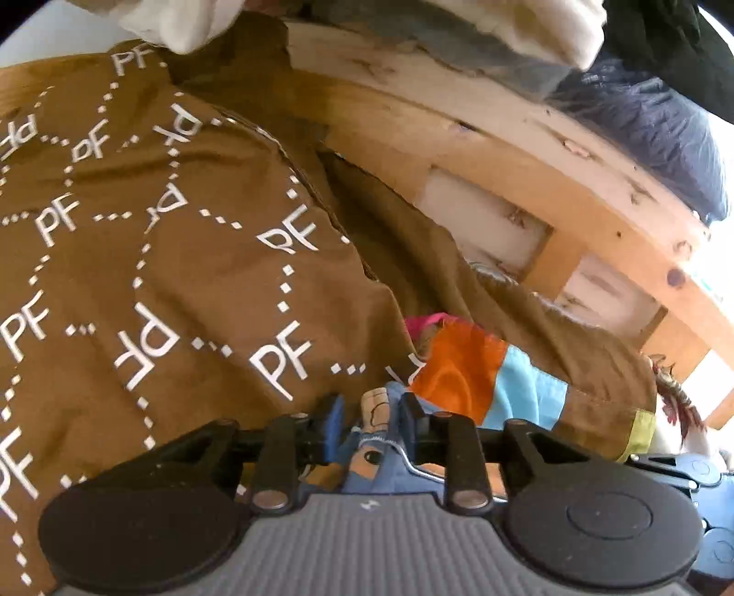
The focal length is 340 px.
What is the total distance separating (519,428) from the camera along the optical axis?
0.289 feet

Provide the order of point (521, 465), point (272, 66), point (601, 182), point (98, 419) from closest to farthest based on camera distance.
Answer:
point (521, 465) → point (98, 419) → point (272, 66) → point (601, 182)

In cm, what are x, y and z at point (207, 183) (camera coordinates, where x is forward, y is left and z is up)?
(15.6, 8.7, 7.1)

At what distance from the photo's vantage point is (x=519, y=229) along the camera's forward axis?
343 millimetres

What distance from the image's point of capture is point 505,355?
0.597 ft

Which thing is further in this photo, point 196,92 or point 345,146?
point 345,146

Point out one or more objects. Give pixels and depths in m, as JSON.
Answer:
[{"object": "brown patterned cover", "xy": [151, 274], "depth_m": 0.128}]

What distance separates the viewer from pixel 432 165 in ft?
1.096

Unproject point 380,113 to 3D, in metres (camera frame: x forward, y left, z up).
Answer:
(0.313, -0.011, 0.215)

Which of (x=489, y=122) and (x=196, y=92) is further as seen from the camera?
(x=489, y=122)

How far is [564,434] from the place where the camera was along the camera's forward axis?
181 mm

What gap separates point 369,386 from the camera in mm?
167

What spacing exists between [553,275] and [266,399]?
1.067 feet

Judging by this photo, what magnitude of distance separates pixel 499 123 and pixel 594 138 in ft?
0.373

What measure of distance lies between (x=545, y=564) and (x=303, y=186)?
0.189 metres

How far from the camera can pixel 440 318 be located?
0.199 meters

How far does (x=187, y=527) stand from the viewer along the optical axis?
0.147ft

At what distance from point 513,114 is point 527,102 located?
25 mm
